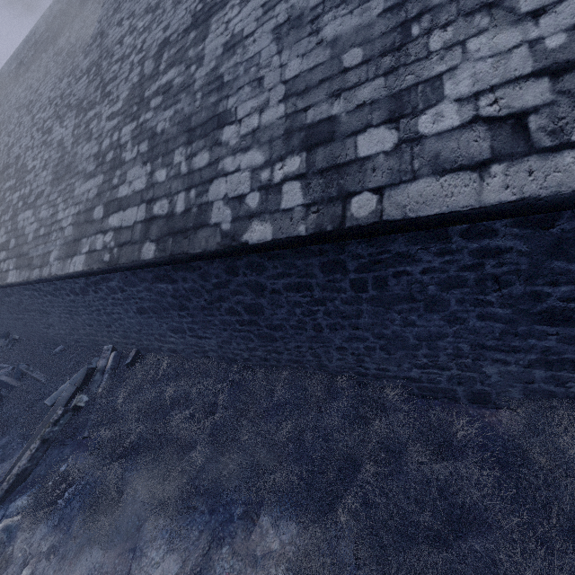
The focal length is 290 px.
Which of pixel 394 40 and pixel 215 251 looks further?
pixel 215 251

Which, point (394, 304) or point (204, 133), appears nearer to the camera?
point (394, 304)

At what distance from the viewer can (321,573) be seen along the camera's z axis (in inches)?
106

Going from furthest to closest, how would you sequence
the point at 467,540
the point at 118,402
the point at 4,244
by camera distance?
1. the point at 4,244
2. the point at 118,402
3. the point at 467,540

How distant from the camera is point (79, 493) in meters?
4.84

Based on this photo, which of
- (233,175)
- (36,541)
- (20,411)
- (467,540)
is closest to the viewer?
(467,540)

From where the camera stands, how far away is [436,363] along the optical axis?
3.54 meters

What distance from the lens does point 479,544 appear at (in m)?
2.52

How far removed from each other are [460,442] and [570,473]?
2.94 ft

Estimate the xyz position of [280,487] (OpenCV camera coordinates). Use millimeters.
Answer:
(-86, 2563, 3686)

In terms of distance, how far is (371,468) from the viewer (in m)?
3.25

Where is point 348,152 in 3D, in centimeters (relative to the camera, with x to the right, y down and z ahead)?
(58, -130, 276)

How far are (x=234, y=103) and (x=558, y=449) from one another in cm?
530

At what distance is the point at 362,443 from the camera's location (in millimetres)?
3498

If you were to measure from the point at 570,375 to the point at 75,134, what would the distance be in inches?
387

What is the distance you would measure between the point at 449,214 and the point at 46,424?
25.7 ft

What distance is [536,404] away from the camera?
3213 millimetres

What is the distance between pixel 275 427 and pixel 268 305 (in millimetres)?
1797

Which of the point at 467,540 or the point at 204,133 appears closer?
the point at 467,540

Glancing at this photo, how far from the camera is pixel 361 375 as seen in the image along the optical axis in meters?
4.27

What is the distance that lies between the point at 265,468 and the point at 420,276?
3.07 metres

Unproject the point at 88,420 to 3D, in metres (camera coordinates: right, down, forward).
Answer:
(-4.03, 2.68, 5.82)

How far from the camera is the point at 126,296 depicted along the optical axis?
5633 millimetres
